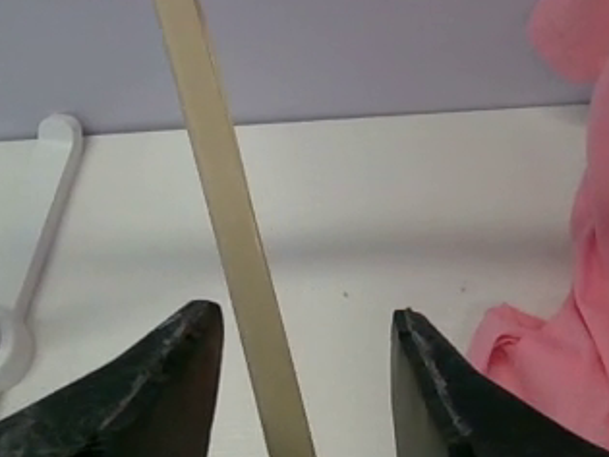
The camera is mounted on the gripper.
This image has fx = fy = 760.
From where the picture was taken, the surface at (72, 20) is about 51.1 cm away.
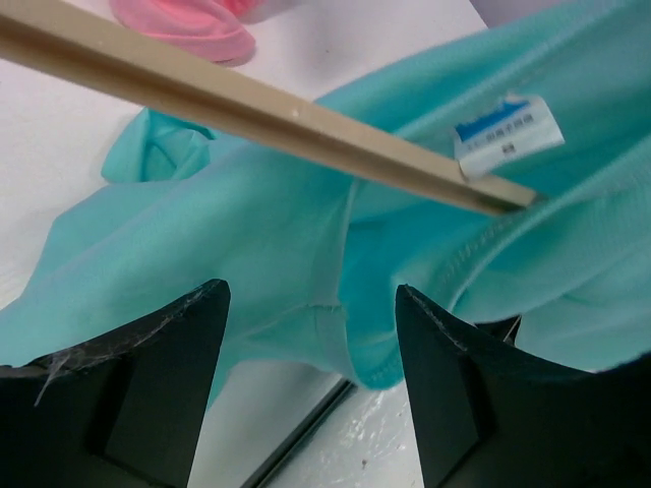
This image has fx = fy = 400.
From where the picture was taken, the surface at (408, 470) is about 32.3 cm away.
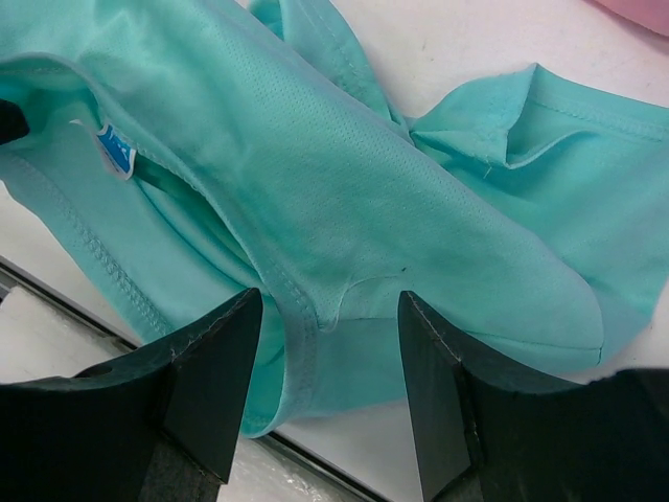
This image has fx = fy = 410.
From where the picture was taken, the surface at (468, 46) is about 23.2 cm away.
